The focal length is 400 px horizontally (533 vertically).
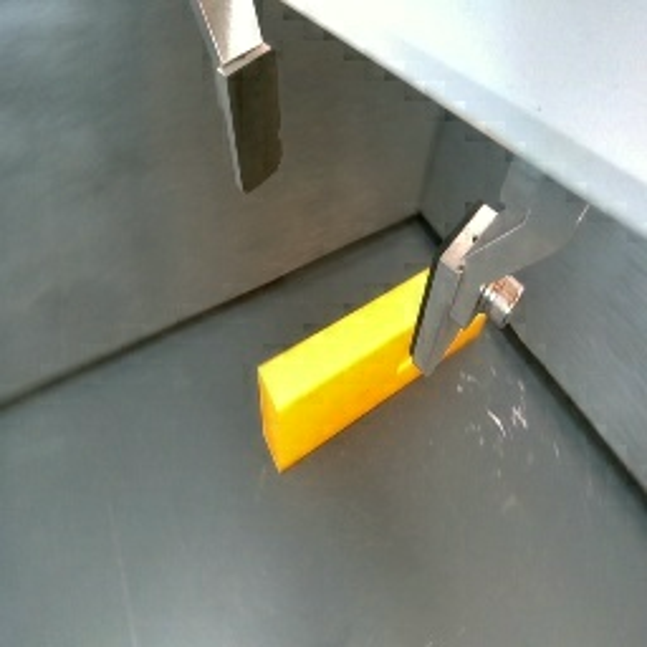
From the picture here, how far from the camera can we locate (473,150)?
11.51 inches

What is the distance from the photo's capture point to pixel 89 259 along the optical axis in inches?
8.91

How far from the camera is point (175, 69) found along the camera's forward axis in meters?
0.23

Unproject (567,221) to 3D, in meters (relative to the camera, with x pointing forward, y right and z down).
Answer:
(0.092, 0.059, -0.018)

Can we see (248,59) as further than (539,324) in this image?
No

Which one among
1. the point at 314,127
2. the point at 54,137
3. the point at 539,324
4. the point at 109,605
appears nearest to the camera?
the point at 109,605

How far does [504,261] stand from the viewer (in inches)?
4.17

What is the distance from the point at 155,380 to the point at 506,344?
22.7cm

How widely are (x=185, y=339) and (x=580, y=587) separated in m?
0.24

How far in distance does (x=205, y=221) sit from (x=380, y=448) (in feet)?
0.49

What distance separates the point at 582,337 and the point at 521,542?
0.10 meters

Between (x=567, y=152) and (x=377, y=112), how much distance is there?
239mm

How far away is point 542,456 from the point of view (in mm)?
227

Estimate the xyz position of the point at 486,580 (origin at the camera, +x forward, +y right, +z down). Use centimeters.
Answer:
(19.3, 8.4, 9.5)

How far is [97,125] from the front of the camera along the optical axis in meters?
0.22

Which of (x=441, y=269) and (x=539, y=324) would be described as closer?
(x=441, y=269)

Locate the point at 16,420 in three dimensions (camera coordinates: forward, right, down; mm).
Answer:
(220, -169, 41)

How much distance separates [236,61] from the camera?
0.12 m

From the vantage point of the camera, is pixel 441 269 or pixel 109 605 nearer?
pixel 441 269

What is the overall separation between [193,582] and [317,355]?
101 mm

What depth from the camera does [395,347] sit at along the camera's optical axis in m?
0.20

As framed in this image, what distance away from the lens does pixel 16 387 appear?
0.22 m

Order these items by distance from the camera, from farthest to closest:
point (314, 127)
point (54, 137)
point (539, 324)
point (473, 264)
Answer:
point (314, 127), point (539, 324), point (54, 137), point (473, 264)
